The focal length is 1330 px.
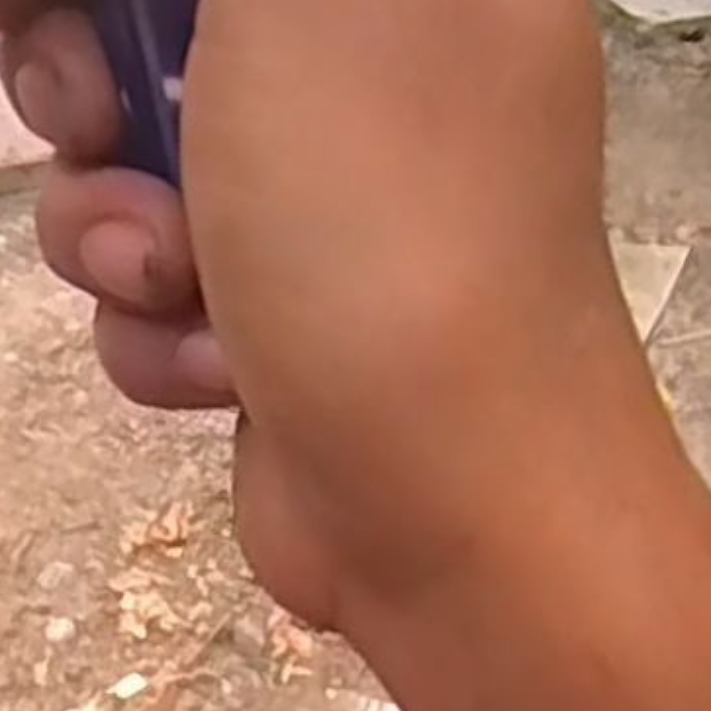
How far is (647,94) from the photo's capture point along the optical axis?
163.3cm

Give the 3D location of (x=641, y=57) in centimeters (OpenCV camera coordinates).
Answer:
(36.0, -37.4, 168.7)

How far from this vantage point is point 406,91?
13.5 centimetres

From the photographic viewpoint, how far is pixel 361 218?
0.13 m

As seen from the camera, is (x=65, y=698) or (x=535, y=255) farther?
(x=65, y=698)

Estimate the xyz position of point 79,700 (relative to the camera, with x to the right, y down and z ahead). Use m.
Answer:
(-0.193, 0.241, 0.924)

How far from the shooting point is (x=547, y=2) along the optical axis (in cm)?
14.5

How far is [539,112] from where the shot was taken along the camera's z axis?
142 mm

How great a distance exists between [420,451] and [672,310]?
1.15 metres

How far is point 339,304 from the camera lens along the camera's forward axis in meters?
0.14

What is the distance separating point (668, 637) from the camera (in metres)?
0.14

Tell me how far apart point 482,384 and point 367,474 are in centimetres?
1.6

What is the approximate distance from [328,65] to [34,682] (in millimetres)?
882

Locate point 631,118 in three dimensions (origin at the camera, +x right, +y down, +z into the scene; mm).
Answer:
(339, -290, 1639)

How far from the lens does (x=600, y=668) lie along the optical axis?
5.45 inches

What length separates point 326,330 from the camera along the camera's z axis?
0.14 m

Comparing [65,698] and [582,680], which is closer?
[582,680]

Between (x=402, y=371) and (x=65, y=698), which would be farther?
(x=65, y=698)

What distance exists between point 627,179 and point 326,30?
1407 mm
